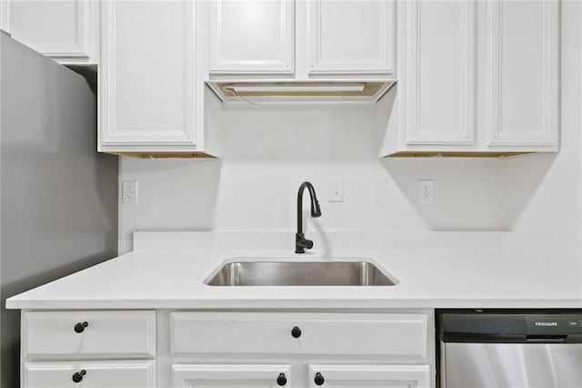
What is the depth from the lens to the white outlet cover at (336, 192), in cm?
181.8
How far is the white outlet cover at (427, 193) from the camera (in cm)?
181.3
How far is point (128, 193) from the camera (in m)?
1.821
